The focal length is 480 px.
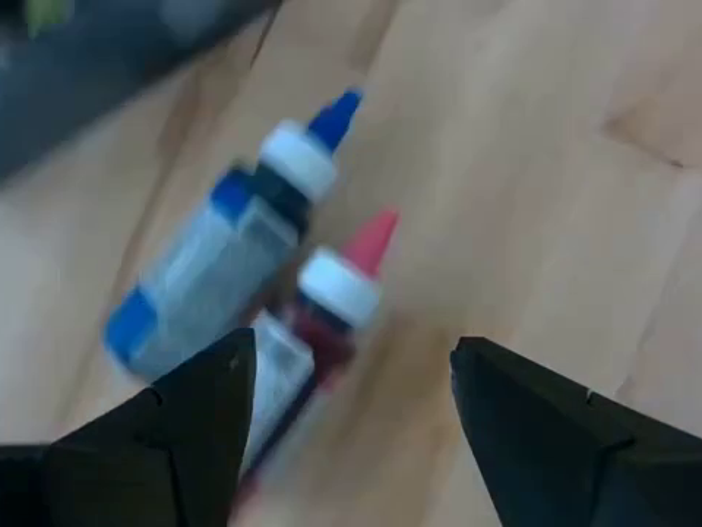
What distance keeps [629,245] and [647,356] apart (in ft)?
0.134

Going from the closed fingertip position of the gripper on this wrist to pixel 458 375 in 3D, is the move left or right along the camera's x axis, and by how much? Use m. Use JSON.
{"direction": "right", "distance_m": 0.022}

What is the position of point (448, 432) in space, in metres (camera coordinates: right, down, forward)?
(0.035, 0.062, 0.177)

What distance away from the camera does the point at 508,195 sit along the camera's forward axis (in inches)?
7.20

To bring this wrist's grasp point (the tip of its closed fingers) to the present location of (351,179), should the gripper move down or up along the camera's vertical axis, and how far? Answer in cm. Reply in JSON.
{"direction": "up", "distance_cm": 5.2}

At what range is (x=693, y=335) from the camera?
0.589 feet

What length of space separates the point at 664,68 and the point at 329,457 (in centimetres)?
19.2

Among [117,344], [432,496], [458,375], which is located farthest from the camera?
[432,496]

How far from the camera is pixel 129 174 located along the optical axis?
0.183m

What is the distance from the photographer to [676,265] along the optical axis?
0.181 metres

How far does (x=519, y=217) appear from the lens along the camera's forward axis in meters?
0.182

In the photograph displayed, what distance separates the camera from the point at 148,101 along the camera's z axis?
18.5 centimetres

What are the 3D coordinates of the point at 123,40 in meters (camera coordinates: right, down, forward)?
(-0.082, -0.081, 0.164)

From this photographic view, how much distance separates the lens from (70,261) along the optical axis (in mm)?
180

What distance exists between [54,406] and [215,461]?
5.57 inches

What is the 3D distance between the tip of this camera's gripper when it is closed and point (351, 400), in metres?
0.074

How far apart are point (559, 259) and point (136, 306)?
15.0 cm

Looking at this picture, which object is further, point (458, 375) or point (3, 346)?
point (3, 346)

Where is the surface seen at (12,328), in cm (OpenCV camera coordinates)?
(-13.6, 2.6, 17.8)

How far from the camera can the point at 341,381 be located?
0.584 ft

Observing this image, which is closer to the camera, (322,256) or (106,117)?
(322,256)

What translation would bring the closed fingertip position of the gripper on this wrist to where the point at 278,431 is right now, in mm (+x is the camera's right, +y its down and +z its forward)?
(-24, 32, 36)

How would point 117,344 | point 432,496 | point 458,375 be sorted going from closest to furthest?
point 458,375, point 117,344, point 432,496

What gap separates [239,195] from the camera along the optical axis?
14.9 cm

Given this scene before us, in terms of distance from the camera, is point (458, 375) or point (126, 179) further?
point (126, 179)

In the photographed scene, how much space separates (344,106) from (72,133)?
0.365 feet

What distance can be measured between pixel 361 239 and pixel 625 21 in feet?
0.437
